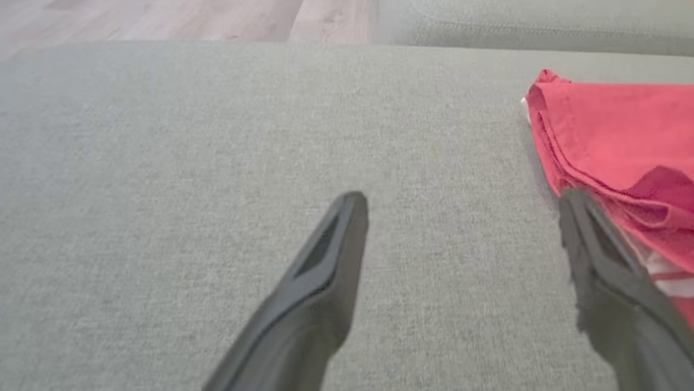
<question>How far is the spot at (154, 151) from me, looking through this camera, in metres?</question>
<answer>About 0.323 m.</answer>
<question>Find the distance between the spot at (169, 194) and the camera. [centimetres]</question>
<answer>About 29.0 cm.</answer>
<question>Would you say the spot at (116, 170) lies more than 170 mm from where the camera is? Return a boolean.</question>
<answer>True</answer>
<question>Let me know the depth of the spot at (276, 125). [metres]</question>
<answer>About 0.339 m.</answer>
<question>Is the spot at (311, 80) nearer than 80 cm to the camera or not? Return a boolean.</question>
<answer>True</answer>
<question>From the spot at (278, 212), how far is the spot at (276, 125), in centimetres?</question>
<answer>About 8.6 cm.</answer>
